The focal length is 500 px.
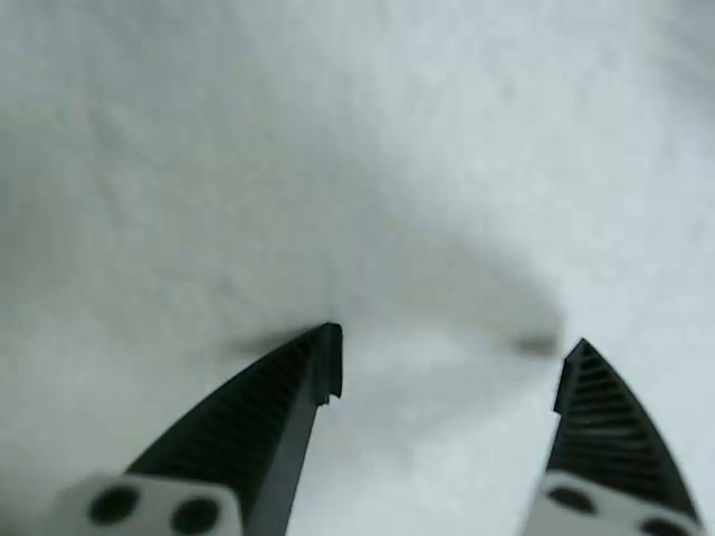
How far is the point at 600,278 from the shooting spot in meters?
0.12

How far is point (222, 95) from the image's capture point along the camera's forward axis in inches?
4.13

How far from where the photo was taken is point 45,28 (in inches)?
3.92

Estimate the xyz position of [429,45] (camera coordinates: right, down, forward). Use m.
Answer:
(0.012, -0.046, 0.105)

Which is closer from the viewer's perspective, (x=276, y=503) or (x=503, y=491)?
(x=276, y=503)

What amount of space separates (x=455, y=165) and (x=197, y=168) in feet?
0.18

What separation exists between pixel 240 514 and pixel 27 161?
8.5 centimetres

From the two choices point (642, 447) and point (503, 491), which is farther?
point (503, 491)

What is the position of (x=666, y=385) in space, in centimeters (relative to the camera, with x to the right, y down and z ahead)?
(7.6, 3.0, 12.9)

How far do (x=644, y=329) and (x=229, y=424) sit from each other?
99 mm

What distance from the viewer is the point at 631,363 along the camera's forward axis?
4.99 inches

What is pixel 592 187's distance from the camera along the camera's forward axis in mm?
115

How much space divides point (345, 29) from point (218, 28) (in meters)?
0.03

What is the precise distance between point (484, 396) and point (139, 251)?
0.09 meters

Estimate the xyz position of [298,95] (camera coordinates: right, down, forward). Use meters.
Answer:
(-0.015, -0.036, 0.106)

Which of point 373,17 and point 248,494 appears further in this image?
point 373,17

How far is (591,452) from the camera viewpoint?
0.09m

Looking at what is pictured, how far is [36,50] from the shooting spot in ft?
0.33

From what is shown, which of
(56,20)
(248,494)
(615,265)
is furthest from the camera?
(615,265)

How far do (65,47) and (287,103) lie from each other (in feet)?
0.15

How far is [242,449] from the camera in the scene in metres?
0.09

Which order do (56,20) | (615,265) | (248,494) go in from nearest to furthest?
(248,494)
(56,20)
(615,265)

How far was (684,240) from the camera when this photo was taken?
119mm
